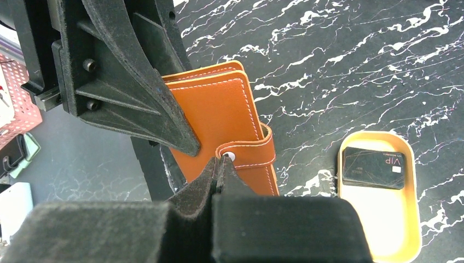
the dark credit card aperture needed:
5.7 centimeters.
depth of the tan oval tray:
37.0 centimeters.
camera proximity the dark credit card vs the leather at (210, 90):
The leather.
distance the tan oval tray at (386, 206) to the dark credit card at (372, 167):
6.5 centimeters.
